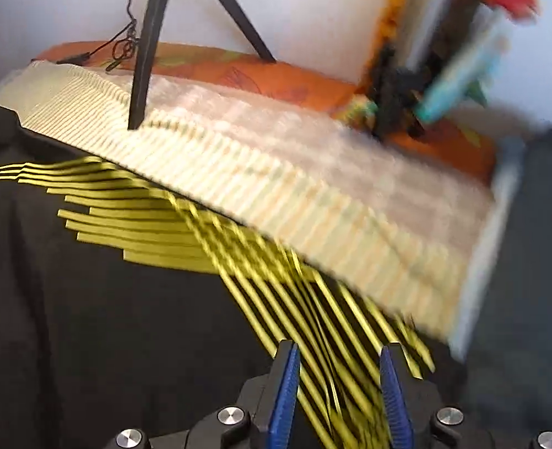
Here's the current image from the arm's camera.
point [80, 277] depth (from camera): 17.8 centimeters
point [261, 112]/point [135, 230] closer to camera: point [135, 230]
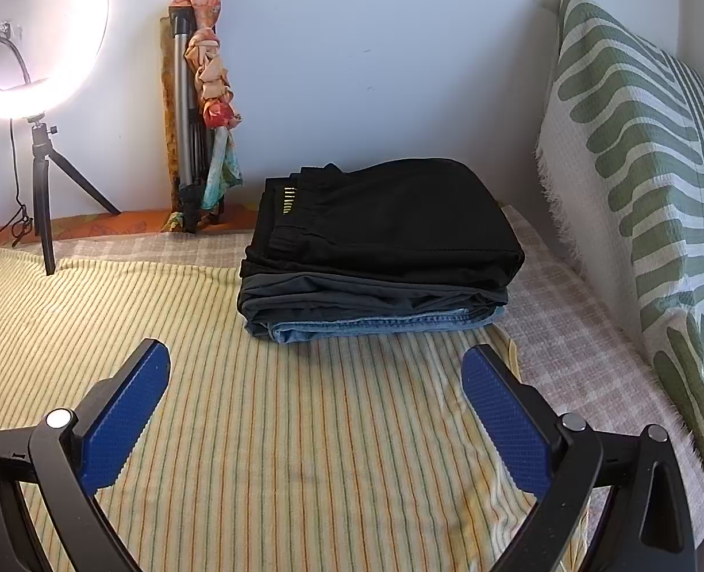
point [81, 252] depth (from camera): 37.5 centimeters
point [451, 464]/point [220, 97] closer to camera: point [451, 464]
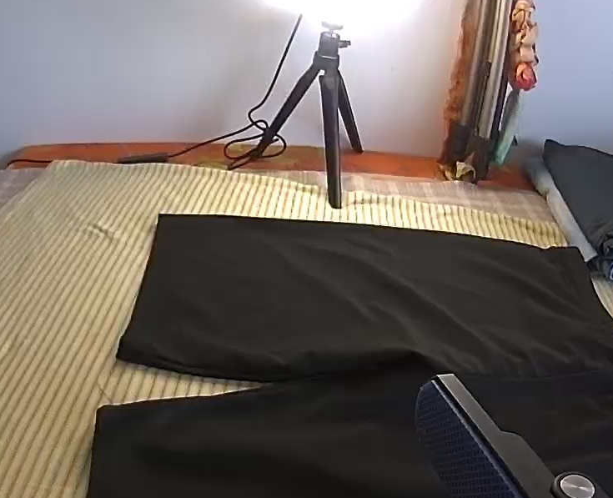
point [344, 238] depth (from camera): 53.6 centimeters
point [100, 369]/point [559, 20] closer to camera: point [100, 369]
